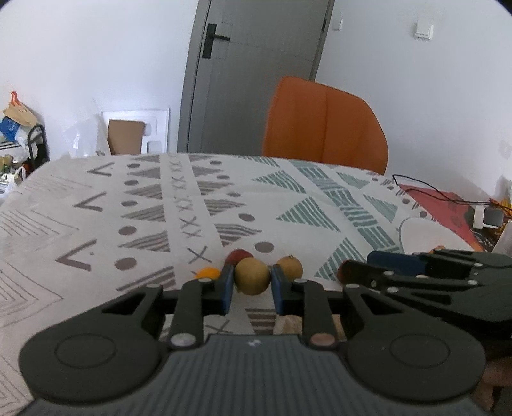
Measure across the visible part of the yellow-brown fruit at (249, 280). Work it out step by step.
Physical span ≈ 2.2 cm
Opposite edges: (242, 293), (260, 261)
Span in the image = √((260 − 242)² + (293 − 261)²) = 37 px
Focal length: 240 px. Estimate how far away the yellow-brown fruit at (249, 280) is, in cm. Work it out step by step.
Distance = focal length × physical span ÷ span in the image = 240 × 2.2 ÷ 37 = 14.3 cm
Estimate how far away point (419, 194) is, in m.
0.494
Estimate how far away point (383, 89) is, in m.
0.936
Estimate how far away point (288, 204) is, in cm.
29.6
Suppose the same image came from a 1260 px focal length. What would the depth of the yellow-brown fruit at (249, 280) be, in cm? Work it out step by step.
Distance = focal length × physical span ÷ span in the image = 1260 × 2.2 ÷ 37 = 74.9 cm
